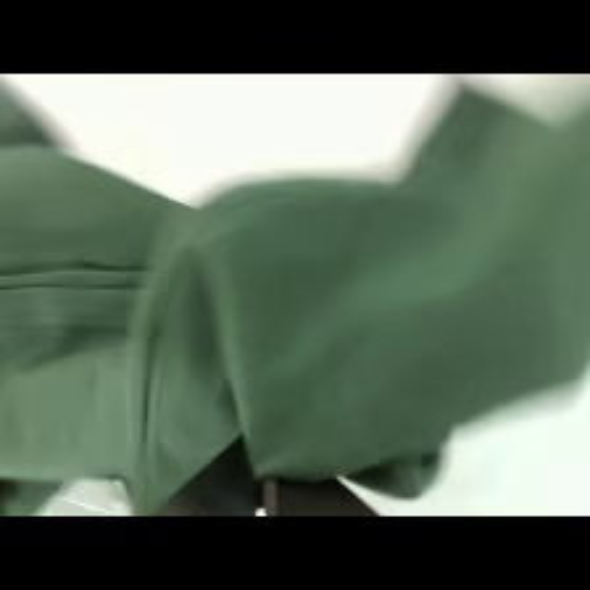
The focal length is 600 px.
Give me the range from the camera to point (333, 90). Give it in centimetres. Around 21.8 centimetres.
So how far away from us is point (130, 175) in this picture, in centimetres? I'd say 28.9 centimetres.
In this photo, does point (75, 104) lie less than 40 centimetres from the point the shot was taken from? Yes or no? Yes
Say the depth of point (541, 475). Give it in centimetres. About 21.3 centimetres from the camera.
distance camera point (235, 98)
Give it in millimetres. Around 241 millimetres.
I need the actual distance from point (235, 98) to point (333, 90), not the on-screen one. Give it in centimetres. I get 4.3 centimetres.
